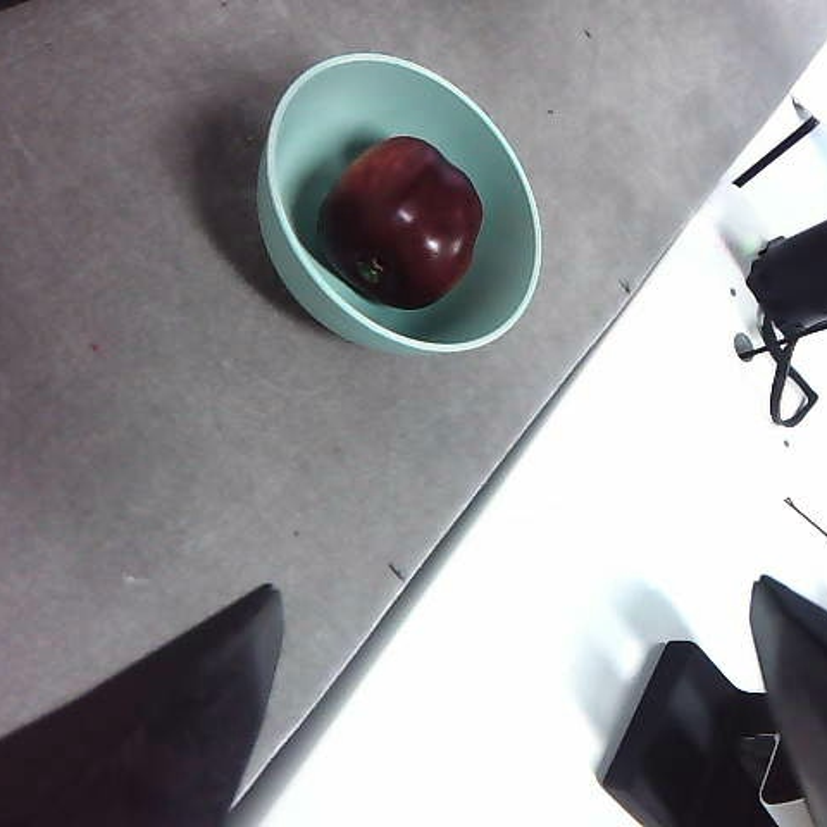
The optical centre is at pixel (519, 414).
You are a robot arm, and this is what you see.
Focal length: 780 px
Operator: hey, could you tell me where the plum is compared to the gripper's fingertips? i'd like x, y, z in millimetres, with the camera's axes being x right, y down, z forward.
Robot: (-45, -105, 183)
